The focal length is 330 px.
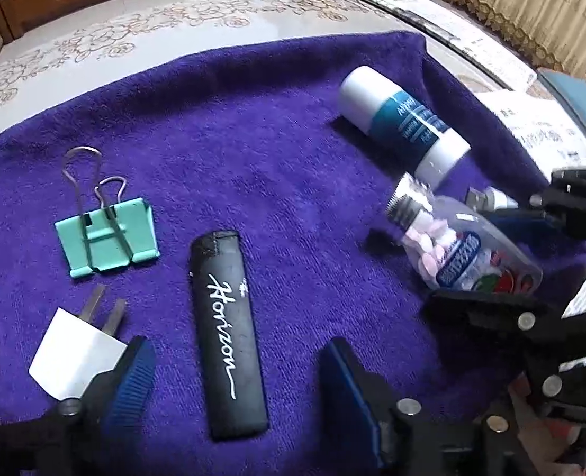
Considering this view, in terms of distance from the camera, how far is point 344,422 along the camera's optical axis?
93 mm

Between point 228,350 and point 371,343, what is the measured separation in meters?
0.059

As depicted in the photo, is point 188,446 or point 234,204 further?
point 234,204

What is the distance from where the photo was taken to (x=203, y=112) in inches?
6.88

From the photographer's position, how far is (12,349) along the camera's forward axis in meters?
0.098

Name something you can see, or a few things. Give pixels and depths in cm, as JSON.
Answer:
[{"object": "purple towel", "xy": [244, 167], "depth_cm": 16.0}, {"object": "black lighter", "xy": [228, 337], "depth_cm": 11.0}, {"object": "green binder clip", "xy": [107, 241], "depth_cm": 11.9}, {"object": "white plug", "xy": [75, 358], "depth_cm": 8.2}]

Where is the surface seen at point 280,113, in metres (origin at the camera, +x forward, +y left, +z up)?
(0.185, 0.006, 0.074)

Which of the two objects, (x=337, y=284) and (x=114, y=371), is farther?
(x=337, y=284)

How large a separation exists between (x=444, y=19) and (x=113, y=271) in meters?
0.533

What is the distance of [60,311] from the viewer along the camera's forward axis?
3.62 inches

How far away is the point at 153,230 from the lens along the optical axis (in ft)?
0.433

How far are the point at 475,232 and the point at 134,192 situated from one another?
0.156 metres

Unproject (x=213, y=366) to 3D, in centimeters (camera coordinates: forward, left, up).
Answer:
(10.5, 2.7, -4.5)

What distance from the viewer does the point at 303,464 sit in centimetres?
9.9

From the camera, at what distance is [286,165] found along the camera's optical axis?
0.165 meters

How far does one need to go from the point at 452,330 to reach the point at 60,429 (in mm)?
153

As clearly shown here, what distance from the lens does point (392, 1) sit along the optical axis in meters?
0.361

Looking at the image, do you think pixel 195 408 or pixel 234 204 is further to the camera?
pixel 234 204
